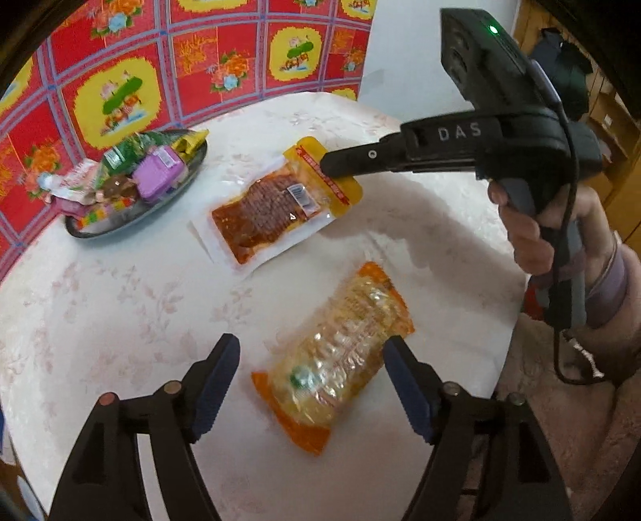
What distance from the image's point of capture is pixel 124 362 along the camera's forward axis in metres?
0.115

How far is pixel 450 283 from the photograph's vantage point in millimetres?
164

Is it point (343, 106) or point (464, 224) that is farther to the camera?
point (343, 106)

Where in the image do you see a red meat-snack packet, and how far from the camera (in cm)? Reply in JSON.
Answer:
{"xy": [265, 209], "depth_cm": 16.3}

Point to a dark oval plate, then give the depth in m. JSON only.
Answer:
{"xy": [131, 219], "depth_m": 0.149}

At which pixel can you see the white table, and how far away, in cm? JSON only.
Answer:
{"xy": [120, 301], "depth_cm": 13.6}

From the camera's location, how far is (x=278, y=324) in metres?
0.141

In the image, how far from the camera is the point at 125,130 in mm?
207

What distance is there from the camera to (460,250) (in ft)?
0.596

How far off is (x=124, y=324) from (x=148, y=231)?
0.262 feet

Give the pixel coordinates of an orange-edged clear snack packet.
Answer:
[345, 321]

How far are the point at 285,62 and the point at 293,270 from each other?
14.95 inches

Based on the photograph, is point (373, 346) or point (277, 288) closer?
point (373, 346)

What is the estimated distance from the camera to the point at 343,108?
303mm

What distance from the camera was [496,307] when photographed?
0.506 feet

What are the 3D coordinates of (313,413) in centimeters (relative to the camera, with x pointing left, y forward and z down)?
(-0.1, 10.2, 6.6)

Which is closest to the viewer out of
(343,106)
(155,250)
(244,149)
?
(155,250)

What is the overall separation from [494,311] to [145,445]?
26.0cm

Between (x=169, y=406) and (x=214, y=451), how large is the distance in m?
0.065

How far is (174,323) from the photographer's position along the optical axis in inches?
5.27

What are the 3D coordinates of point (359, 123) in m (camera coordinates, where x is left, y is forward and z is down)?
(-0.066, 0.279, -0.200)
